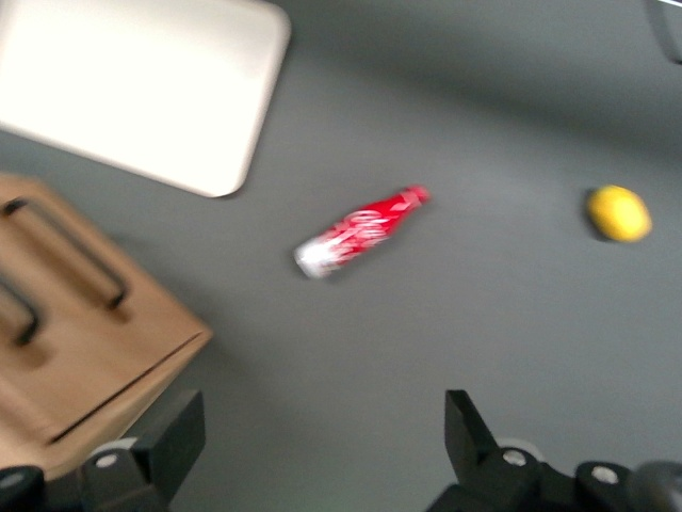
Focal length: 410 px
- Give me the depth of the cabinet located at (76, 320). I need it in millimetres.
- about 417 millimetres
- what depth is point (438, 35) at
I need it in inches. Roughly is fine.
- about 22 inches
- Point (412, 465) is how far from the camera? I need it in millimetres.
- about 641 millimetres
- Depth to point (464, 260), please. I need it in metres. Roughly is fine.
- about 0.60 metres
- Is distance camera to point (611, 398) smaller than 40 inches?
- yes
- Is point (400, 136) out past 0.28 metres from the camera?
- yes
